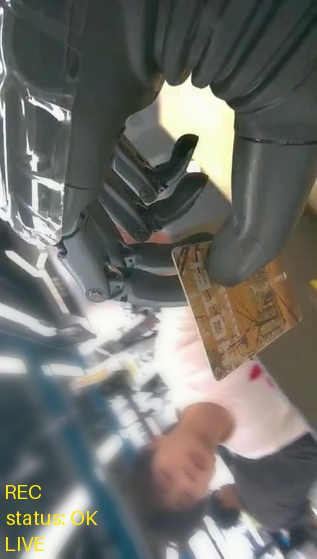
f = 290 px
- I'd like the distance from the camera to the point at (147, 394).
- 1.94 meters.
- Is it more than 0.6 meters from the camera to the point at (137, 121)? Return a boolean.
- True
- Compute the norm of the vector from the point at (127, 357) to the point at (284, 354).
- 1.73 meters.
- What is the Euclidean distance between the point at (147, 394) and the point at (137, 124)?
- 1.65 meters.
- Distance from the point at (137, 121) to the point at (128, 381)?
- 1.60 meters.
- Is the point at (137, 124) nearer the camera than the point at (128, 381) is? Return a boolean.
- True
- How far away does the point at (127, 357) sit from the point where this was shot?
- 1.95 meters.
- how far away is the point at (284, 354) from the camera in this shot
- 0.32 meters.
